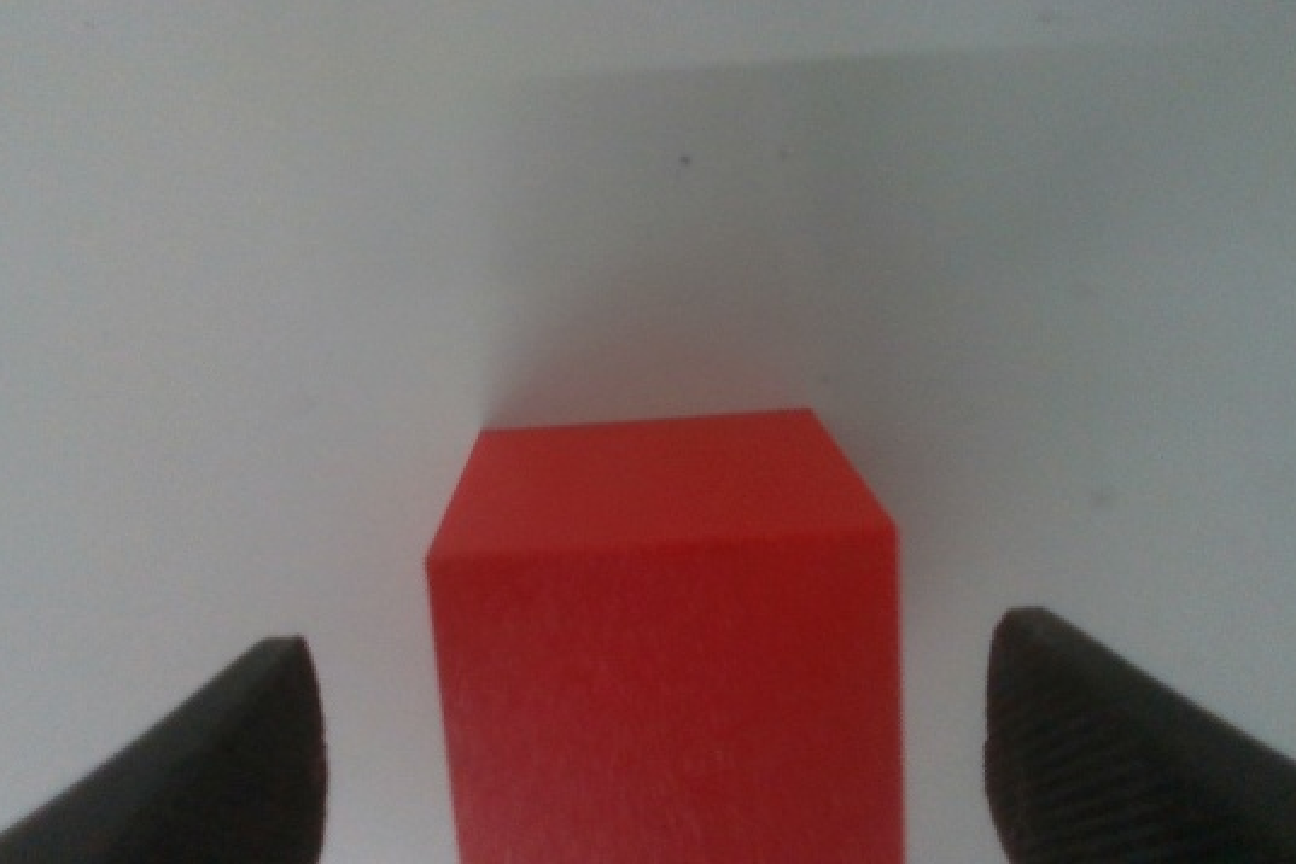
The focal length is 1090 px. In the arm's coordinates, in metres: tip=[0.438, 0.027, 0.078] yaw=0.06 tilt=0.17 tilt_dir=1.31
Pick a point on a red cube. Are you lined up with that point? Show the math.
Red cube: pixel (664, 626)
Going straight down, the gripper lands at: (664, 714)
Gap right in the image ~ 0.001 m
Gap up in the image ~ 0.013 m
Image right, in the arm's axes = (cos(yaw), sin(yaw)) = (cos(0.06), sin(0.06)) = (0.998, 0.060)
Image up, in the arm's axes = (-sin(yaw), cos(yaw)) = (-0.060, 0.998)
Move = gap right * image right + gap up * image up = 0.001 * (0.998, 0.060) + 0.013 * (-0.060, 0.998) = (0.000, 0.013) m
New position = tip + move = (0.438, 0.027) + (0.000, 0.013) = (0.438, 0.040) m
Length of the move = sqrt(0.000**2 + 0.013**2) = 0.013 m
Lined up (within 0.02 m)? 0.013 < 0.02, so yes
